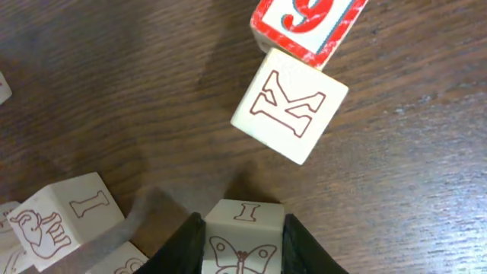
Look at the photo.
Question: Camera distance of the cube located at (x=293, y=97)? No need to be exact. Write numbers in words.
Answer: Three inches

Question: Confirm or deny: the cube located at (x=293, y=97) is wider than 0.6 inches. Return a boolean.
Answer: True

